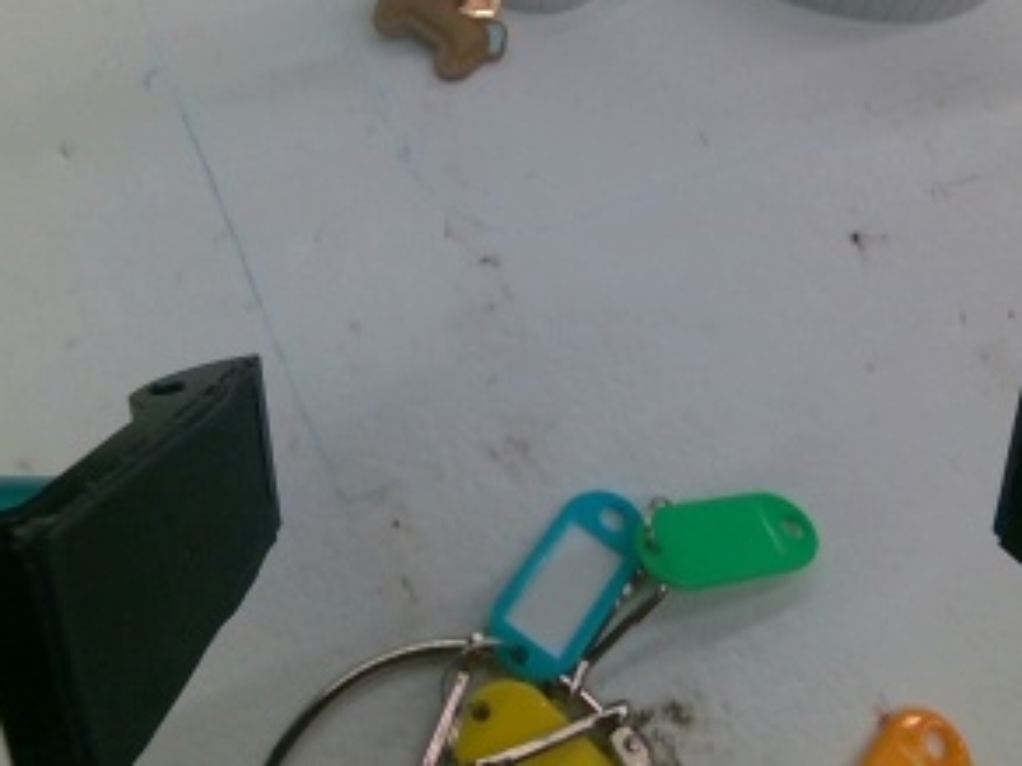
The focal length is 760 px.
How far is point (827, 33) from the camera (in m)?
0.276
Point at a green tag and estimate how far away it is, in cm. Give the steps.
Position in the image: (743, 536)
Edges: (721, 497), (733, 580)
Apparent span = √((733 - 721)² + (580 - 497)²) = 84 px
True span ≈ 2.0 cm
Depth = focal length × true span / apparent span = 760 × 2.0 / 84 = 18.1 cm
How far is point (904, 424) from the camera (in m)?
0.209
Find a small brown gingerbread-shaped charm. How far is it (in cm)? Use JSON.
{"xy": [439, 1], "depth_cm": 23.9}
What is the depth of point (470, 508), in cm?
18.2
